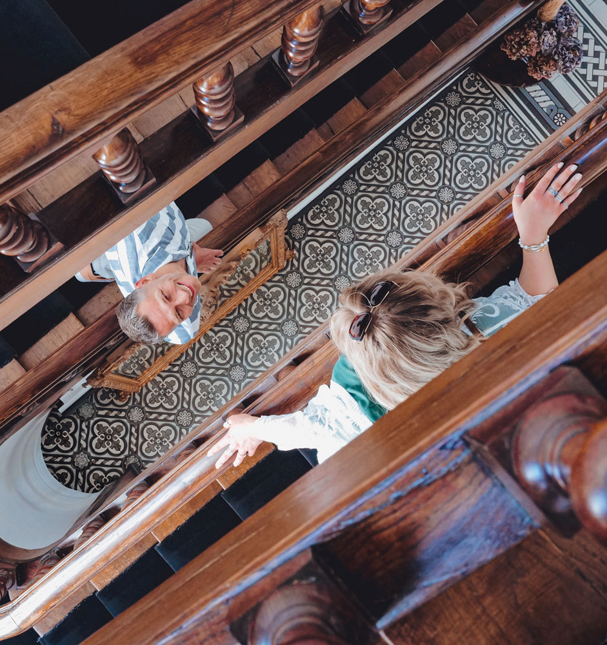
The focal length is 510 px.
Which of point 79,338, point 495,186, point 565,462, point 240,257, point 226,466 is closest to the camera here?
point 565,462

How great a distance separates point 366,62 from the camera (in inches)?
101

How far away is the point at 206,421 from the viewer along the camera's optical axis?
1.78m

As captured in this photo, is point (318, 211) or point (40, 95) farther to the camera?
point (318, 211)

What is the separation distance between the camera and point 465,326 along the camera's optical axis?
122 centimetres

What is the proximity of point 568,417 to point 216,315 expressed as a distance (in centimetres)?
224

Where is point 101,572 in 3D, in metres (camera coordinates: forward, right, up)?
(1.89, -0.75, -0.93)

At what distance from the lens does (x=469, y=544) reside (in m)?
0.46

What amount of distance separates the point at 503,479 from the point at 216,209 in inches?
74.6

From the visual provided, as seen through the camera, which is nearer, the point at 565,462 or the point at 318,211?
the point at 565,462

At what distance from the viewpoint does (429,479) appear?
45 cm

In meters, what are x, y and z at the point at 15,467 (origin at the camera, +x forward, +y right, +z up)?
(2.39, -1.36, -0.68)

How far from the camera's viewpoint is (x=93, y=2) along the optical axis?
1538 mm

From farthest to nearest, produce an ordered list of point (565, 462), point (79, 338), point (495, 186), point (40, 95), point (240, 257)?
point (240, 257)
point (79, 338)
point (495, 186)
point (40, 95)
point (565, 462)

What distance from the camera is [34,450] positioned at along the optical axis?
2467 millimetres

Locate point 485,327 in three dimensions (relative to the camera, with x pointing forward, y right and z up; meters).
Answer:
(1.31, 0.47, -0.01)

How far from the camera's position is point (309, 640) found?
0.42m

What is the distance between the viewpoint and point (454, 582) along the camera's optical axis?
470 mm

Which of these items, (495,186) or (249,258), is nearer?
(495,186)

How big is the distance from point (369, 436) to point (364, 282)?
751mm

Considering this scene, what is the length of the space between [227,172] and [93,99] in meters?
1.56

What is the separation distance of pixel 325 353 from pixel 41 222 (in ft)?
2.64

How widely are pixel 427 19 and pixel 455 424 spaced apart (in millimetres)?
2828
